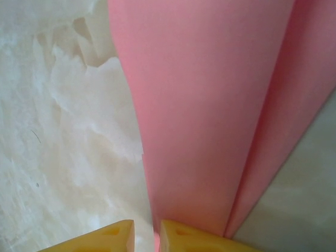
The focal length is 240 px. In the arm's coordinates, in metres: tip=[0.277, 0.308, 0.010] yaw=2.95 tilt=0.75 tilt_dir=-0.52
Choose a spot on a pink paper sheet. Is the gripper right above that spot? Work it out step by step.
Pink paper sheet: at (208, 114)
Going straight down, the gripper lands at: (155, 226)
Offset right in the image ≈ 0.021 m
Offset up in the image ≈ 0.047 m
Image right, in the arm's axes = (cos(yaw), sin(yaw)) = (cos(2.95), sin(2.95)) = (-0.982, 0.190)
Image up, in the arm's axes = (-sin(yaw), cos(yaw)) = (-0.190, -0.982)
Move = offset right × image right + offset up × image up = 0.021 × (-0.982, 0.190) + 0.047 × (-0.190, -0.982) = (-0.030, -0.042) m
Target = tip + move = (0.277, 0.308) + (-0.030, -0.042) = (0.247, 0.266) m
Distance to move = √((-0.030)² + (-0.042)²) = 0.052 m
Lined up (within 0.02 m)? 0.052 ≥ 0.02, so no
